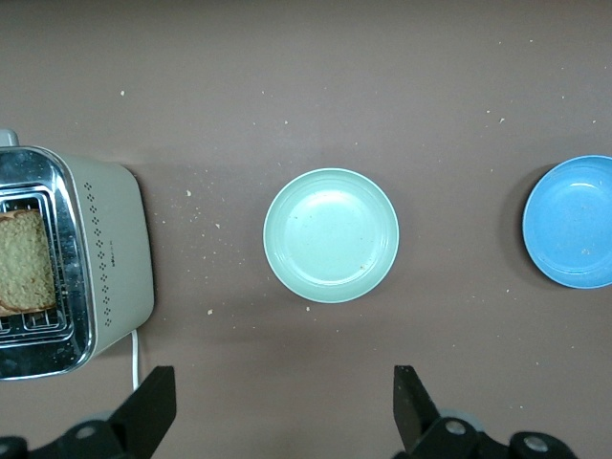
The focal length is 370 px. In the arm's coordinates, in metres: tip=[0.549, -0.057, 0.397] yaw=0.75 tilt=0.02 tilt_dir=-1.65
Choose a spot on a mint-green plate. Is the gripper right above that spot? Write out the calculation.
Mint-green plate: at (330, 227)
Spot straight below the gripper: (305, 248)
Gap right in the image ≈ 0.038 m
Gap up in the image ≈ 0.032 m
Image right, in the arm's axes = (cos(yaw), sin(yaw)) = (cos(0.75), sin(0.75)) = (0.732, 0.682)
Image up, in the arm's axes = (-sin(yaw), cos(yaw)) = (-0.682, 0.732)
Move = gap right × image right + gap up × image up = 0.038 × (0.732, 0.682) + 0.032 × (-0.682, 0.732) = (0.006, 0.049) m
Target = tip + move = (0.549, -0.057) + (0.006, 0.049) = (0.555, -0.008) m
Distance to move = √(0.006² + 0.049²) = 0.049 m
Lined up (within 0.02 m)? 0.049 ≥ 0.02, so no
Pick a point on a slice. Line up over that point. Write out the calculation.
Slice: at (26, 274)
Spot straight below the gripper: (305, 248)
Gap right in the image ≈ -0.282 m
Gap up in the image ≈ 0.004 m
Image right, in the arm's axes = (cos(yaw), sin(yaw)) = (cos(0.75), sin(0.75)) = (0.732, 0.682)
Image up, in the arm's axes = (-sin(yaw), cos(yaw)) = (-0.682, 0.732)
Move = gap right × image right + gap up × image up = -0.282 × (0.732, 0.682) + 0.004 × (-0.682, 0.732) = (-0.209, -0.189) m
Target = tip + move = (0.549, -0.057) + (-0.209, -0.189) = (0.340, -0.246) m
Distance to move = √((-0.209)² + (-0.189)²) = 0.282 m
Lined up to begin with (within 0.02 m)? 0.282 ≥ 0.02, so no
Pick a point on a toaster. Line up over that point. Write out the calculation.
Toaster: at (88, 201)
Spot straight below the gripper: (305, 248)
Gap right in the image ≈ -0.236 m
Gap up in the image ≈ 0.078 m
Image right, in the arm's axes = (cos(yaw), sin(yaw)) = (cos(0.75), sin(0.75)) = (0.732, 0.682)
Image up, in the arm's axes = (-sin(yaw), cos(yaw)) = (-0.682, 0.732)
Move = gap right × image right + gap up × image up = -0.236 × (0.732, 0.682) + 0.078 × (-0.682, 0.732) = (-0.226, -0.104) m
Target = tip + move = (0.549, -0.057) + (-0.226, -0.104) = (0.323, -0.161) m
Distance to move = √((-0.226)² + (-0.104)²) = 0.249 m
Lined up to begin with (within 0.02 m)? 0.249 ≥ 0.02, so no
